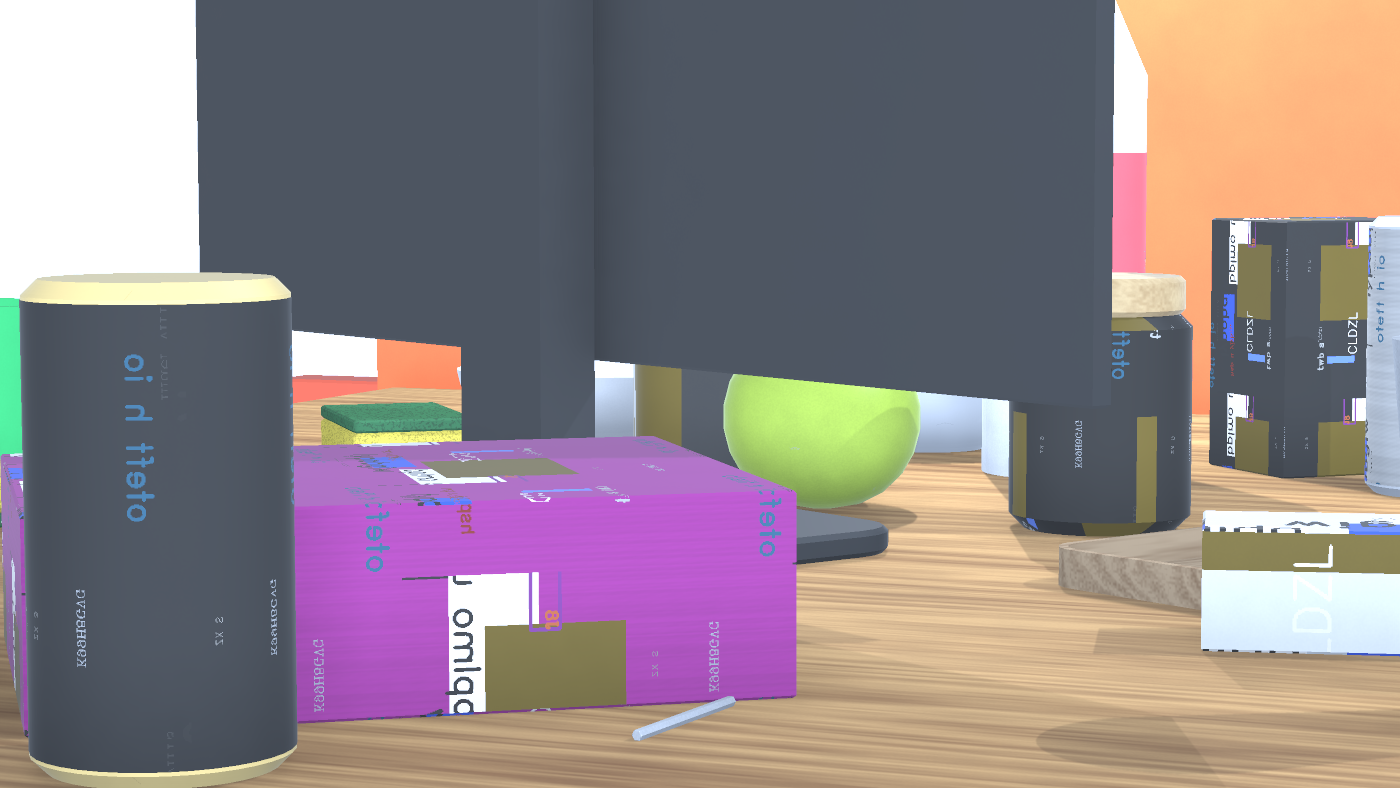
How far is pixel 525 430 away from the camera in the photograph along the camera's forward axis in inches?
44.38

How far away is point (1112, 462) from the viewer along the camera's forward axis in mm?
1162

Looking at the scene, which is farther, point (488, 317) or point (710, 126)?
point (488, 317)

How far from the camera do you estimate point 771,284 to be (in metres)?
1.046

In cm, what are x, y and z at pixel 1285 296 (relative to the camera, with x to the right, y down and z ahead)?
(26.9, -4.5, 136.3)

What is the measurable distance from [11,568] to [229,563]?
0.518ft

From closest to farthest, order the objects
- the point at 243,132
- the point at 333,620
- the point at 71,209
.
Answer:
the point at 333,620, the point at 243,132, the point at 71,209

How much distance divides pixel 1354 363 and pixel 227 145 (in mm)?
529

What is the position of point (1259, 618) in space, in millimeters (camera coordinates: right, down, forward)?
(170, 68, 903)

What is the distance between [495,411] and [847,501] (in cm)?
18.0

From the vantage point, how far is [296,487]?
32.89 inches

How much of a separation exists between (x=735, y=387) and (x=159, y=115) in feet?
12.657

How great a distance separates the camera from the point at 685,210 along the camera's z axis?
3.556 feet

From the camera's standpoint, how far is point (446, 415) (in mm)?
1431

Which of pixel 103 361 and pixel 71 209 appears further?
pixel 71 209

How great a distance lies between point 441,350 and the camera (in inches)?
74.06

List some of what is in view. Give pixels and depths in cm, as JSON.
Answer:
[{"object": "jar", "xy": [1119, 443], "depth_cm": 116.2}]

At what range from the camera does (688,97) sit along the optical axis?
1079mm
